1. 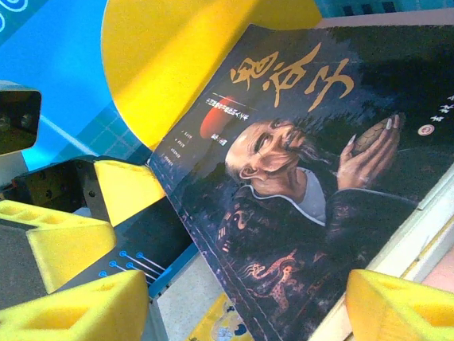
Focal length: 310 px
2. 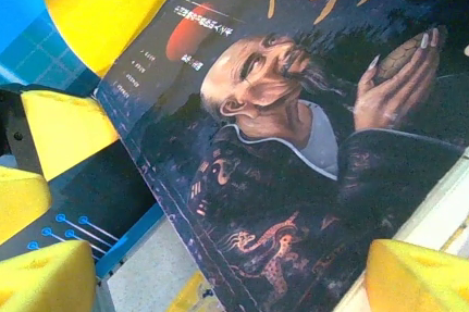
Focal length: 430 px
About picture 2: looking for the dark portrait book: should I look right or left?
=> right
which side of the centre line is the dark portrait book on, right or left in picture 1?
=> right
